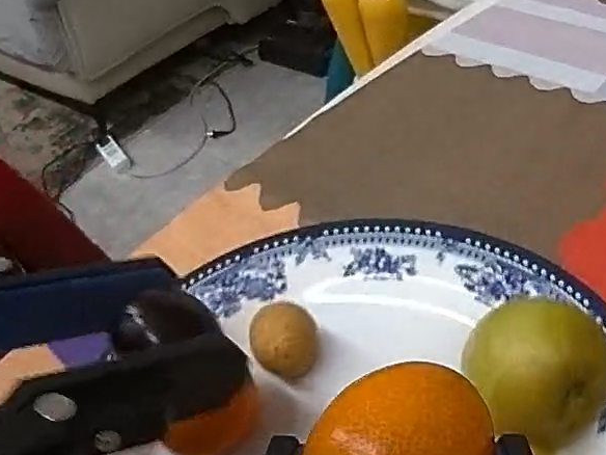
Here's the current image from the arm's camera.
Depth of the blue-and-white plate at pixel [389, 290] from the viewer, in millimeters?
About 256mm.
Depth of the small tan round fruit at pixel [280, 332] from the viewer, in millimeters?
About 226mm.
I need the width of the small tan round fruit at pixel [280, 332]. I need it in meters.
About 0.025m.
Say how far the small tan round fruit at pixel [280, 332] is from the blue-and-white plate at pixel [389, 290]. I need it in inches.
About 2.0in.
